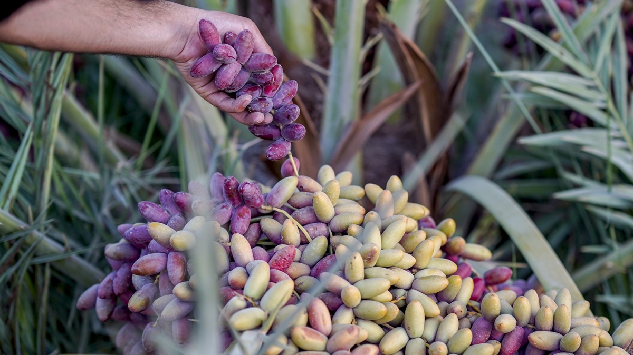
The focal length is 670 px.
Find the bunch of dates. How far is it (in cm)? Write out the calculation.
Position in the image: (252, 84)
Edges: (202, 19), (295, 139)
Apparent span = sqrt((295 - 202)**2 + (139 - 19)**2) = 152 px
Physical span ~ 15.0 cm
Depth = focal length * physical span / apparent span = 670 * 15.0 / 152 = 66.1 cm
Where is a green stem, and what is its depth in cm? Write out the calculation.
Position in the image: (290, 218)
Edges: (262, 206), (311, 238)
Apparent span = sqrt((311 - 262)**2 + (238 - 206)**2) = 59 px
Physical span ~ 5.5 cm
Depth = focal length * physical span / apparent span = 670 * 5.5 / 59 = 62.5 cm
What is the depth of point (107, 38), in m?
0.64
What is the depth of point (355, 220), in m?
0.64
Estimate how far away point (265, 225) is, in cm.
63.3
